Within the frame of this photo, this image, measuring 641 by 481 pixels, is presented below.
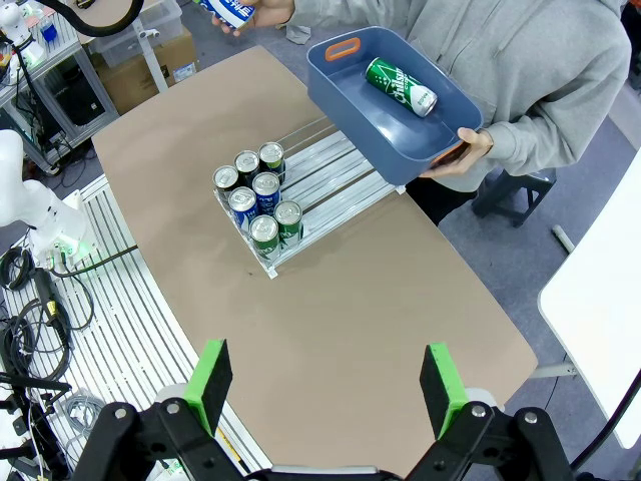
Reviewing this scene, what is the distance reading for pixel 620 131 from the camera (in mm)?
2212

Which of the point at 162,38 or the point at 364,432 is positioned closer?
the point at 364,432

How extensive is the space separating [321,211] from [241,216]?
7.55 inches

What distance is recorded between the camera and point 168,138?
2.856 feet

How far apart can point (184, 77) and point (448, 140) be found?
6.424ft

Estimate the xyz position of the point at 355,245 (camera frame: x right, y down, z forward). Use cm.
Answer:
(7.8, -0.9, 78.8)

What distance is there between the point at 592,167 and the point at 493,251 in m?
1.234

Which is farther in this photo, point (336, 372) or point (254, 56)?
point (254, 56)

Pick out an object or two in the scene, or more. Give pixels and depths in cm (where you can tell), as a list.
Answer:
- bin [352,95]
- green can [400,86]: 58.8 cm
- dispenser [331,170]: 84.5 cm
- bench [401,300]: 75.1 cm

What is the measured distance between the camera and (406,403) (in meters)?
0.677

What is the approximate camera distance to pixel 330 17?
24.46 inches

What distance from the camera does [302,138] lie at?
0.881m

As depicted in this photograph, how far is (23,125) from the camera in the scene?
64.02 inches

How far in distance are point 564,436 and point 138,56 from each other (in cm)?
317.9

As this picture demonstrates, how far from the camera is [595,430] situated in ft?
4.749

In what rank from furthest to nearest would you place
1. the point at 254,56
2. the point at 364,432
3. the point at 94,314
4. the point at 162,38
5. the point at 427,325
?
the point at 162,38 → the point at 254,56 → the point at 94,314 → the point at 427,325 → the point at 364,432

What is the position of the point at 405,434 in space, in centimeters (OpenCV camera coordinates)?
(17.5, 37.8, 65.5)

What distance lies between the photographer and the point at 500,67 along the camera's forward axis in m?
0.539
